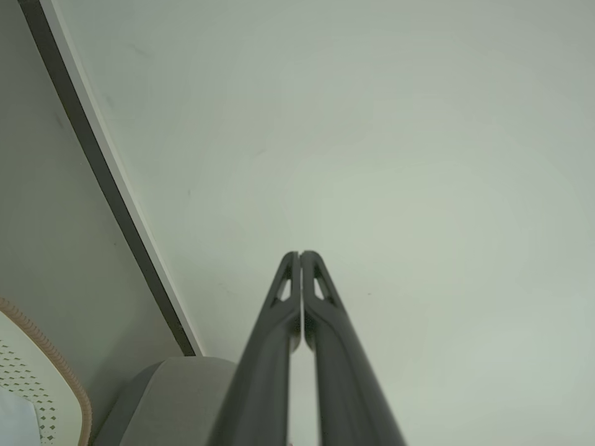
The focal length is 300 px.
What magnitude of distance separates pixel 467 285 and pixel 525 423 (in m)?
0.82

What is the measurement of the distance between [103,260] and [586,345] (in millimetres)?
1356

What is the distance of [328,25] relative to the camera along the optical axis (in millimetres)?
518

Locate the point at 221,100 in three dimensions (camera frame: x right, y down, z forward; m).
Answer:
(-0.146, -0.236, 0.584)

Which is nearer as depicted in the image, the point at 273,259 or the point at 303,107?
the point at 303,107

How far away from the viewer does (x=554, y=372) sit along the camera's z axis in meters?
0.93

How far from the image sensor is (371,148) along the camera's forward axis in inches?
24.27

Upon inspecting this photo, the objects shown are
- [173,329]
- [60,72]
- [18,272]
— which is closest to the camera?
[18,272]

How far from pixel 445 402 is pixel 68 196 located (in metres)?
1.30

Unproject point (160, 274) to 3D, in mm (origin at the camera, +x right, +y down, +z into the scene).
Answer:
(-365, 136, 791)

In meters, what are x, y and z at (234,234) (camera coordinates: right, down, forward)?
(-0.154, 0.027, 0.734)

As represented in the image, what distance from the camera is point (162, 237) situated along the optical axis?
0.75 meters

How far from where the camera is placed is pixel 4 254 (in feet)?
1.50

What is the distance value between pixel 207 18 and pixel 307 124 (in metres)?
0.25

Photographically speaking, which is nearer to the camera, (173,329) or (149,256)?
(149,256)

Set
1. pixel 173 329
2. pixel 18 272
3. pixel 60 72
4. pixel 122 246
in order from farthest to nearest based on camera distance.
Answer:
pixel 173 329
pixel 122 246
pixel 60 72
pixel 18 272

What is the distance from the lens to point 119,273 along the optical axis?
724mm

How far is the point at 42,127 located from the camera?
0.55 m

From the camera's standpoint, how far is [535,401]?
101.4 cm

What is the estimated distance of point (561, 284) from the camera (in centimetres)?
74.8

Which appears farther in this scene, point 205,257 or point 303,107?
point 205,257

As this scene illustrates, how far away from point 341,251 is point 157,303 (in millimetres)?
561

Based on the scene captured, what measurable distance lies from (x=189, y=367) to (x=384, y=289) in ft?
1.69
